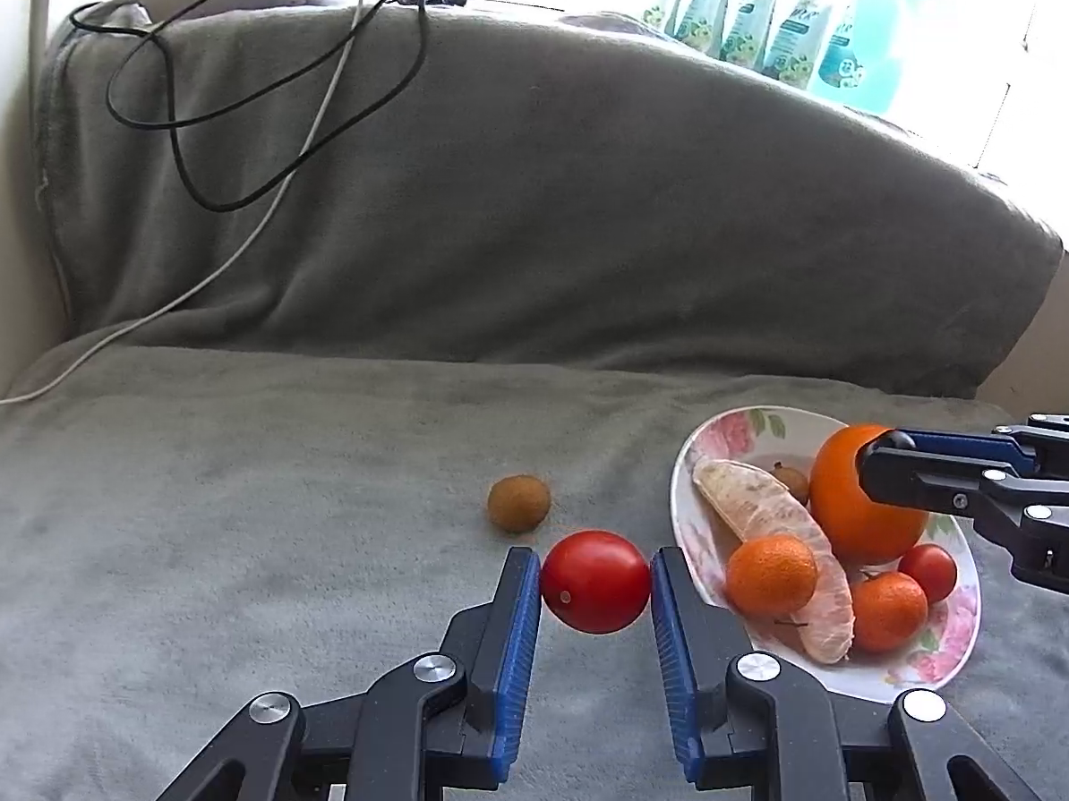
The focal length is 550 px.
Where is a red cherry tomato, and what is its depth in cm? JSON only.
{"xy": [594, 572], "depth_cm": 11.8}
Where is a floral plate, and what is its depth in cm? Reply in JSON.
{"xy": [764, 435], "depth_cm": 29.6}
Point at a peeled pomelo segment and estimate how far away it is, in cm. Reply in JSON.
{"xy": [753, 504], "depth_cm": 24.6}
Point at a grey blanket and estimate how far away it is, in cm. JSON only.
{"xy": [166, 540], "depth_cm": 18.1}
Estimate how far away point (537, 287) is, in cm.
33.1
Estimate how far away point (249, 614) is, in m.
0.175
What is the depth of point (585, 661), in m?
0.201
